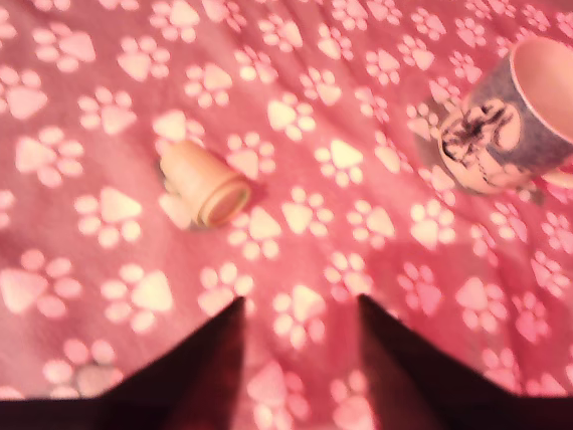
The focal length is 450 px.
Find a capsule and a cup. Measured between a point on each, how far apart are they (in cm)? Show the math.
Capsule: at (200, 184), depth ≈ 23.0 cm
Cup: at (522, 115), depth ≈ 26.9 cm
Gap in the image plane ≈ 18.8 cm
Depth gap = 26.9 - 23.0 = 3.9 cm
Total distance = √(gap in the image plane² + depth gap²) = √(18.8² + 3.9²) = 19.2 cm
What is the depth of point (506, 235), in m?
0.322
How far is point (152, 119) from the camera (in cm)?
26.6
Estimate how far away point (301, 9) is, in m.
0.344
